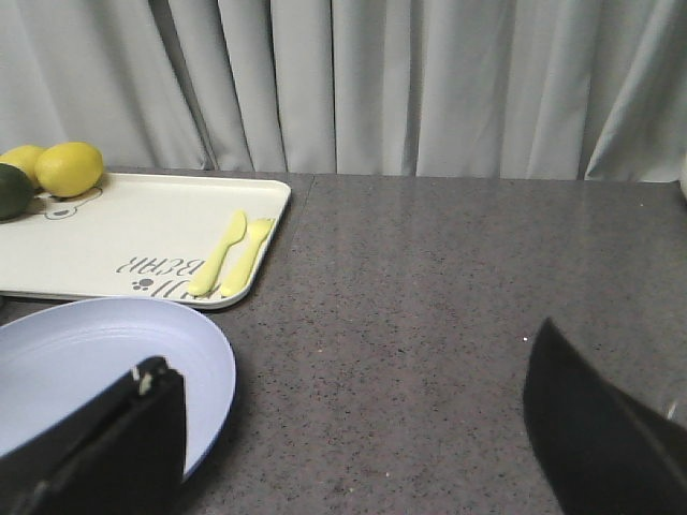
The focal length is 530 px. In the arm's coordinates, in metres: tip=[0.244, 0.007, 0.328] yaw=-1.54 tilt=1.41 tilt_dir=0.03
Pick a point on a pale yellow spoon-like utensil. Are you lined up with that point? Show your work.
Pale yellow spoon-like utensil: pixel (201, 283)
Going straight down, the gripper lands: below the image
Error right in the image ~ -0.148 m
Error up in the image ~ 0.341 m
Image right, in the arm's axes = (cos(yaw), sin(yaw)) = (cos(-1.54), sin(-1.54)) = (0.031, -1.000)
Image up, in the arm's axes = (-sin(yaw), cos(yaw)) = (1.000, 0.031)
Move = error right * image right + error up * image up = -0.148 * (0.031, -1.000) + 0.341 * (1.000, 0.031) = (0.336, 0.159) m
Goal = tip + move = (0.244, 0.007) + (0.336, 0.159) = (0.580, 0.166) m
Length of the move = sqrt(0.336**2 + 0.159**2) = 0.372 m
Lined up (within 0.02 m)? 0.372 >= 0.02, so no
